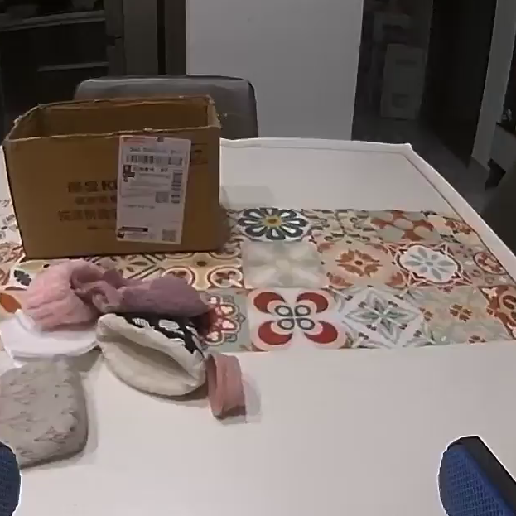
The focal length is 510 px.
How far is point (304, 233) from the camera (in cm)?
63.4
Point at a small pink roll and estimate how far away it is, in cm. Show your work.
Position in the image: (223, 370)
Opposite edges: (222, 354), (227, 414)
Size in the image = √((227 − 222)² + (414 − 354)²) = 60 px
Actual size ≈ 4.7 cm
Distance from the camera = focal length × actual size ÷ size in the image = 510 × 4.7 ÷ 60 = 40.0 cm
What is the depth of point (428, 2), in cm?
314.0
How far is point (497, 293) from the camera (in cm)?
53.4
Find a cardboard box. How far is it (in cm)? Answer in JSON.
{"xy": [80, 161], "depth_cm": 50.7}
